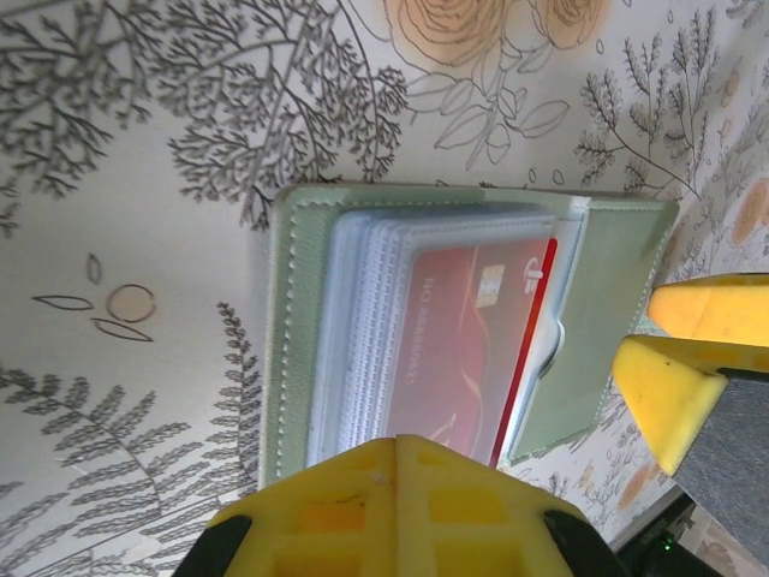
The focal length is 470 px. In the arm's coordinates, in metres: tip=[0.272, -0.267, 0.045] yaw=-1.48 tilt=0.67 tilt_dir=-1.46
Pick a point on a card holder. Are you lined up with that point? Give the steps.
Card holder: pixel (623, 233)
Spot straight below the gripper: (335, 403)
Offset right in the image ≈ 0.123 m
Offset up in the image ≈ 0.016 m
Image right, in the arm's axes = (cos(yaw), sin(yaw)) = (cos(-1.48), sin(-1.48)) = (0.091, -0.996)
Image up, in the arm's axes = (-sin(yaw), cos(yaw)) = (0.996, 0.091)
Move = offset right × image right + offset up × image up = 0.123 × (0.091, -0.996) + 0.016 × (0.996, 0.091) = (0.027, -0.121) m
Target = tip + move = (0.272, -0.267) + (0.027, -0.121) = (0.299, -0.388) m
Length of the move = √(0.027² + (-0.121)²) = 0.124 m
Lined up (within 0.02 m)? 0.124 ≥ 0.02, so no
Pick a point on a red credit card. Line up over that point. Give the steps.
Red credit card: pixel (474, 301)
Spot straight below the gripper: (335, 403)
Offset right in the image ≈ 0.037 m
Offset up in the image ≈ 0.018 m
Image right, in the arm's axes = (cos(yaw), sin(yaw)) = (cos(-1.48), sin(-1.48)) = (0.091, -0.996)
Image up, in the arm's axes = (-sin(yaw), cos(yaw)) = (0.996, 0.091)
Move = offset right × image right + offset up × image up = 0.037 × (0.091, -0.996) + 0.018 × (0.996, 0.091) = (0.021, -0.035) m
Target = tip + move = (0.272, -0.267) + (0.021, -0.035) = (0.293, -0.302) m
Length of the move = √(0.021² + (-0.035)²) = 0.041 m
Lined up before the move (within 0.02 m)? 0.041 ≥ 0.02, so no
